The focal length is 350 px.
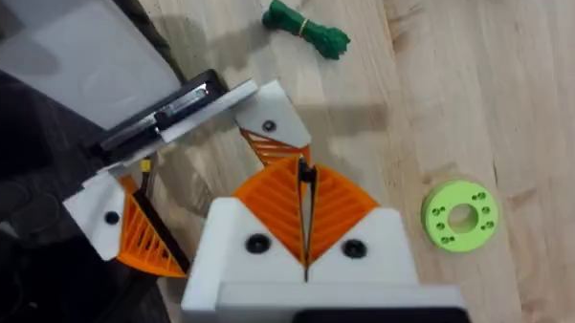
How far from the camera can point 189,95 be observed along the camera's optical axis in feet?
0.74

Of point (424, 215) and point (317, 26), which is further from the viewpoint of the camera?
point (424, 215)

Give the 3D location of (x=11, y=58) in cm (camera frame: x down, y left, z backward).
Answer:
(-4.6, 12.2, -15.7)

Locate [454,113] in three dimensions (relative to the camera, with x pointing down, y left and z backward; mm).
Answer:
(-58, -202, -416)

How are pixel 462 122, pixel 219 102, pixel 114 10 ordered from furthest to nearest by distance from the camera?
pixel 462 122 > pixel 219 102 > pixel 114 10

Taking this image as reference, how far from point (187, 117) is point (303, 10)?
23.7 centimetres

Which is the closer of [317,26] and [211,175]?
[317,26]

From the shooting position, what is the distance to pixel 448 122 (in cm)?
41.8

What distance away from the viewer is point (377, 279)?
12.5 cm

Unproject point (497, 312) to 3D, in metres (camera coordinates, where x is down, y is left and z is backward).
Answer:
(0.199, -0.277, -0.457)

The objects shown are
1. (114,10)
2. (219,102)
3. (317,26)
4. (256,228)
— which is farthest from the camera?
(317,26)

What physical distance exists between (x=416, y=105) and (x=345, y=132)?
9.0cm

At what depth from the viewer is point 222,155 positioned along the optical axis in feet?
1.40

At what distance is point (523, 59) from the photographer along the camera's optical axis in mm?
406

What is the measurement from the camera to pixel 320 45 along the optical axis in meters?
0.39

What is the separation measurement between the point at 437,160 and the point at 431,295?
0.35 m

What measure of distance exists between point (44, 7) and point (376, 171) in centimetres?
36.0

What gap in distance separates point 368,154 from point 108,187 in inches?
11.28

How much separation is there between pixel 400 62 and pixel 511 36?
13.3 cm

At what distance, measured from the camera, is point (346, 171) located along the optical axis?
429mm

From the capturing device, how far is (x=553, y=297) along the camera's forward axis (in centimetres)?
45.4

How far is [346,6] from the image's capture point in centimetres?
39.8

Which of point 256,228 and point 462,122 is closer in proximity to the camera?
point 256,228
